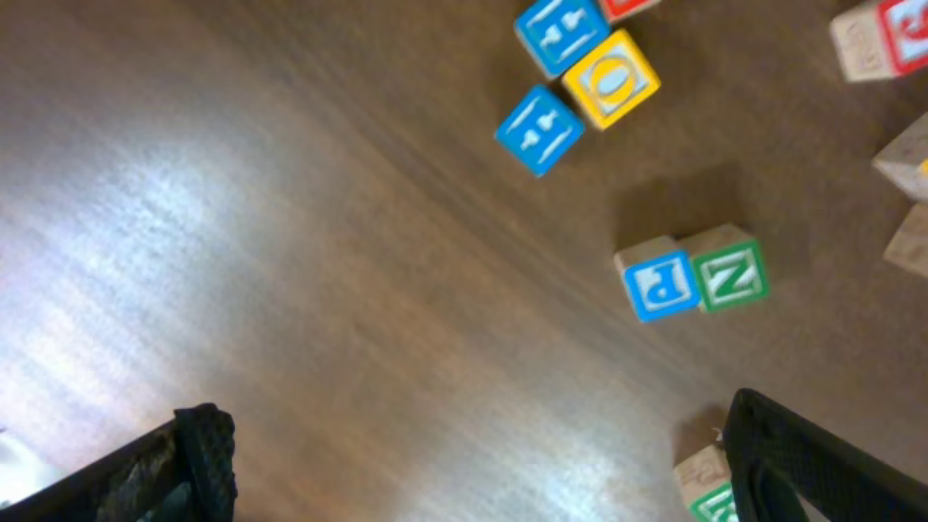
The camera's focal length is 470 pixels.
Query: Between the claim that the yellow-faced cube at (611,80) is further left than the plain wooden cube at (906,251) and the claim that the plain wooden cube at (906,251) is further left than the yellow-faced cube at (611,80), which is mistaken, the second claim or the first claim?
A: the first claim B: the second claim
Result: B
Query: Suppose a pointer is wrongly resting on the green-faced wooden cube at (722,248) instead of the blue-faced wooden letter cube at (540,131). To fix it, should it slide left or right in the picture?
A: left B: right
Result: A
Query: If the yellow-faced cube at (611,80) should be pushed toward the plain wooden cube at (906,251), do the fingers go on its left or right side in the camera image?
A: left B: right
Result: A
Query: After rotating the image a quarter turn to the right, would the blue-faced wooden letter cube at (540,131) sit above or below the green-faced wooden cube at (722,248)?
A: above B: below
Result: A
